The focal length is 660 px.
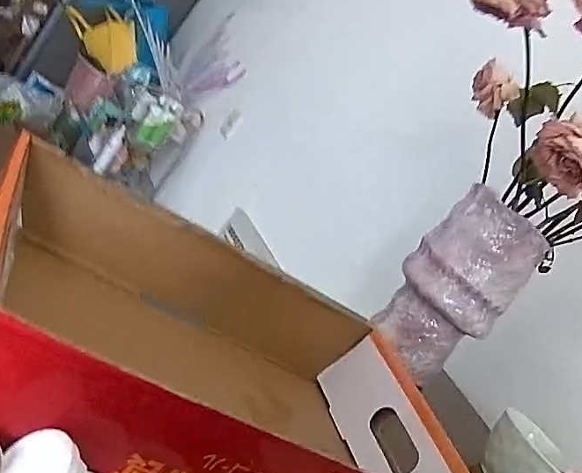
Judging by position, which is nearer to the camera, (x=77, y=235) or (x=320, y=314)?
(x=77, y=235)

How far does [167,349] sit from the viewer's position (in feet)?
1.447

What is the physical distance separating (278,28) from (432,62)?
854mm

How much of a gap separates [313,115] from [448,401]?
1039mm

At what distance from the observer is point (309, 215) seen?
152.9 centimetres

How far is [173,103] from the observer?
2139mm

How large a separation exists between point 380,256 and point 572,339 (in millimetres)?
497

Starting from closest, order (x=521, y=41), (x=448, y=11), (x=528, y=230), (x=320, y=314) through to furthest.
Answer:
(x=320, y=314) < (x=528, y=230) < (x=521, y=41) < (x=448, y=11)

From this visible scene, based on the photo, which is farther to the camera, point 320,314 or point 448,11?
point 448,11

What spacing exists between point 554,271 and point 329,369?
52.3 cm

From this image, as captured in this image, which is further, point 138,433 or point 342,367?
point 342,367

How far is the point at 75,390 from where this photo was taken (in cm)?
23.5

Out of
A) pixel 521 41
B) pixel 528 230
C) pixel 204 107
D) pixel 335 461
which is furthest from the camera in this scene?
pixel 204 107

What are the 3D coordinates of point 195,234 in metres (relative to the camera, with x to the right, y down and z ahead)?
(-0.068, -0.002, 0.474)

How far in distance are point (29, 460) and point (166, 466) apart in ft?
0.201

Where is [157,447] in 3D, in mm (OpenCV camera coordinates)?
(-55, 87, 259)

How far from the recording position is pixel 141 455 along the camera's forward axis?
259 millimetres

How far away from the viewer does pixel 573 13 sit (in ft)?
3.757

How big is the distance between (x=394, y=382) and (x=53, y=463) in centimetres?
32.4

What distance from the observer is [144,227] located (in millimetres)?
460

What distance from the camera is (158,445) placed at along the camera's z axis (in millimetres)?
258

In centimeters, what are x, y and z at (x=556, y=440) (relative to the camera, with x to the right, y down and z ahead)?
(35.9, 25.5, 79.6)

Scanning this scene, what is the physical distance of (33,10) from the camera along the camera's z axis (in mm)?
3726
